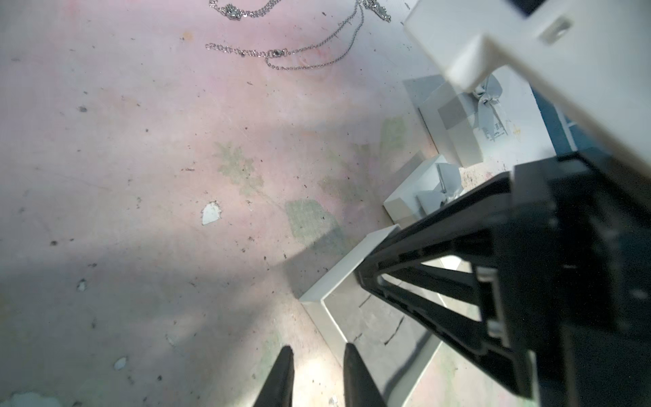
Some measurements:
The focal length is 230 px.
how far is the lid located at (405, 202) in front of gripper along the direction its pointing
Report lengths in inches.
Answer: Around 3.6in to go.
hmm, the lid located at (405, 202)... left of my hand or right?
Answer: Going by the photo, right.
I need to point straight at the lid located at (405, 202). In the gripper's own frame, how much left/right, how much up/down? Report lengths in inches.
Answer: You'd move 2.5in to the right and 0.9in up.
